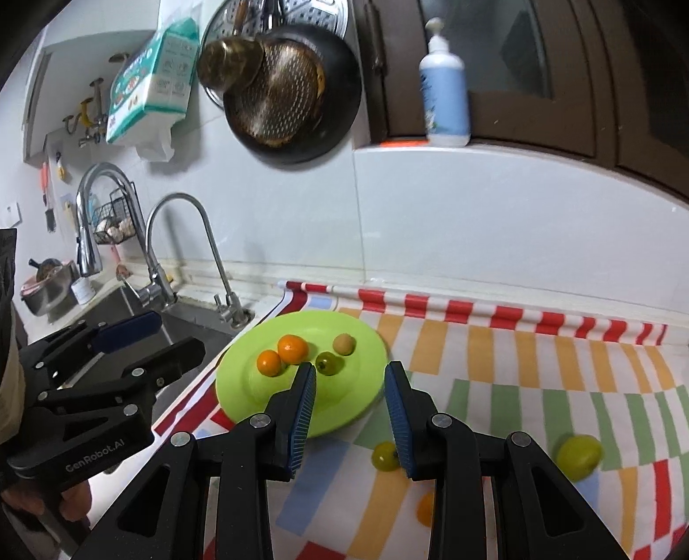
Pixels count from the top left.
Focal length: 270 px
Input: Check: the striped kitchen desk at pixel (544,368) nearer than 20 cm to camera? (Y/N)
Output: N
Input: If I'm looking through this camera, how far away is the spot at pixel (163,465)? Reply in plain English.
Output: Relative to the camera, the spot at pixel (163,465) sits at a depth of 4.9 cm.
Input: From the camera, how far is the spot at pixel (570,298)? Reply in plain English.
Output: Measured from the camera, the spot at pixel (570,298) is 30.3 cm away.
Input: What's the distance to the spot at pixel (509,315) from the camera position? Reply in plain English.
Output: The distance between the lens and the spot at pixel (509,315) is 33.5 cm.
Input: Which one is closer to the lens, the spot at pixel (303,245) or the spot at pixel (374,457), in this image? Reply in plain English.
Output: In the depth comparison of the spot at pixel (303,245) and the spot at pixel (374,457), the closer one is the spot at pixel (374,457).
